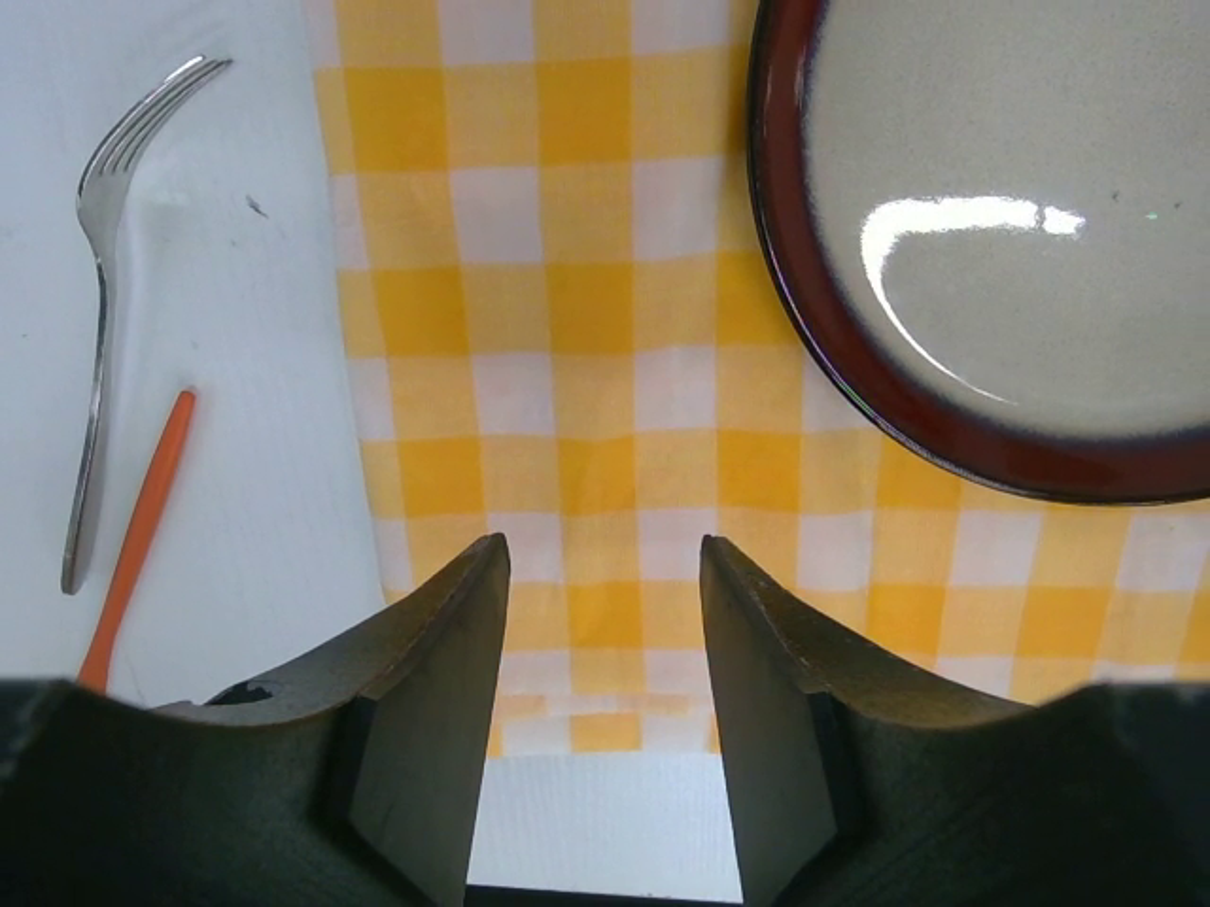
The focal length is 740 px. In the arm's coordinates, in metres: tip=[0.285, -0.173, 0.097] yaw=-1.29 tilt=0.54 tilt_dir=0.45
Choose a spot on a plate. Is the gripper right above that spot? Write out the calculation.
Plate: pixel (980, 184)
Spot straight below the gripper: (630, 436)
Error right in the image: about 0.087 m
Error up in the image: about 0.071 m
Image right, in the arm's axes = (cos(yaw), sin(yaw)) = (cos(-1.29), sin(-1.29)) = (0.277, -0.961)
Image up, in the arm's axes = (-sin(yaw), cos(yaw)) = (0.961, 0.277)
Move = error right * image right + error up * image up = 0.087 * (0.277, -0.961) + 0.071 * (0.961, 0.277) = (0.092, -0.064) m
Goal = tip + move = (0.285, -0.173) + (0.092, -0.064) = (0.377, -0.237) m
Length of the move = sqrt(0.092^2 + (-0.064)^2) = 0.112 m
Lined up (within 0.02 m)? 0.112 >= 0.02, so no
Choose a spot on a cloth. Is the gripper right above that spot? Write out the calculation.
Cloth: pixel (587, 382)
Spot straight below the gripper: (630, 436)
Error right in the image: about -0.012 m
Error up in the image: about 0.017 m
Image right, in the arm's axes = (cos(yaw), sin(yaw)) = (cos(-1.29), sin(-1.29)) = (0.277, -0.961)
Image up, in the arm's axes = (-sin(yaw), cos(yaw)) = (0.961, 0.277)
Move = error right * image right + error up * image up = -0.012 * (0.277, -0.961) + 0.017 * (0.961, 0.277) = (0.013, 0.016) m
Goal = tip + move = (0.285, -0.173) + (0.013, 0.016) = (0.298, -0.157) m
Length of the move = sqrt(0.013^2 + 0.016^2) = 0.021 m
Lined up (within 0.02 m)? 0.021 >= 0.02, so no
